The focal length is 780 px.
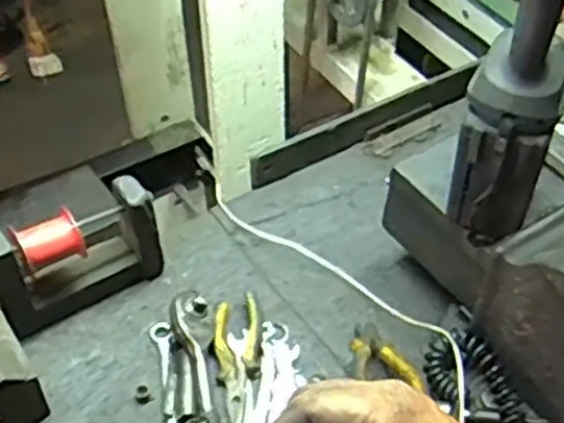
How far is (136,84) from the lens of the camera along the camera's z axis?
134.4cm

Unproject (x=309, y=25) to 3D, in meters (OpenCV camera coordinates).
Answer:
(0.048, -0.298, 1.294)

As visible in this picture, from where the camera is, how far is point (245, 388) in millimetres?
778

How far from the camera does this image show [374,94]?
1283 mm

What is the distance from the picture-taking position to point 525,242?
0.660 meters

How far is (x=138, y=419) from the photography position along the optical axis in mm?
762

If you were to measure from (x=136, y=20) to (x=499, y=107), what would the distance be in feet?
2.537

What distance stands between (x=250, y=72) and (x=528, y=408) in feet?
1.833

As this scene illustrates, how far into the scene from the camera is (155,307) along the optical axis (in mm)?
866

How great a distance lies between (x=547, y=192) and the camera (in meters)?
1.032

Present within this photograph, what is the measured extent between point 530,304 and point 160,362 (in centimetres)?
37.9

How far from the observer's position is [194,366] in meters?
0.776

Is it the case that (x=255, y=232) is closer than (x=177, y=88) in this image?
Yes

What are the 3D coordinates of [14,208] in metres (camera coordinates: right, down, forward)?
(-0.399, 0.000, 1.230)

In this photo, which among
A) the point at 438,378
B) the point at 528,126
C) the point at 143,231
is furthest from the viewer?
the point at 143,231

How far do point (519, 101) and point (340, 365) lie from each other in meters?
0.350

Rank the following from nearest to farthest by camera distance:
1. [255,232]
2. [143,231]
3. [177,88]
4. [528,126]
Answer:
1. [528,126]
2. [143,231]
3. [255,232]
4. [177,88]

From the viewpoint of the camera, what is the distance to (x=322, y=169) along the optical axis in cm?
100.2

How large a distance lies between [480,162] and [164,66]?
2.580ft

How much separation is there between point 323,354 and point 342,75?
626mm

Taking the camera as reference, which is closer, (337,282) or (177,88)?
(337,282)

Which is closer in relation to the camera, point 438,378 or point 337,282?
point 438,378

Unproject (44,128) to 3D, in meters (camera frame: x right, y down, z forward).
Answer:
(-0.756, -0.259, 2.647)
